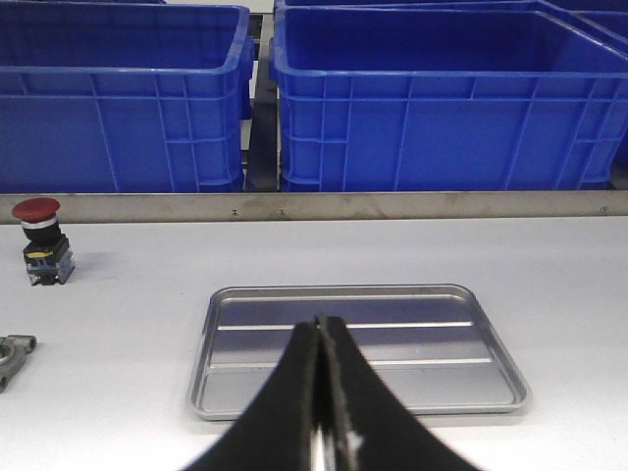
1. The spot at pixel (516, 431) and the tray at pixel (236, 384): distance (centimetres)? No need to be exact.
Approximately 19 cm.
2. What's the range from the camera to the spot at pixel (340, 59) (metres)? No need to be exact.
Approximately 0.80 m.
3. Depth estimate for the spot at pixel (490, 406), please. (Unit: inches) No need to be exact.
Approximately 13 in.
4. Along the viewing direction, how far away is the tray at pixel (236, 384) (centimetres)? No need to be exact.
Approximately 35 cm.
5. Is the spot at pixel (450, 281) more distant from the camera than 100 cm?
No.
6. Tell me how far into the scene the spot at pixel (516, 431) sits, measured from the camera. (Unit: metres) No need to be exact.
Approximately 0.32 m.
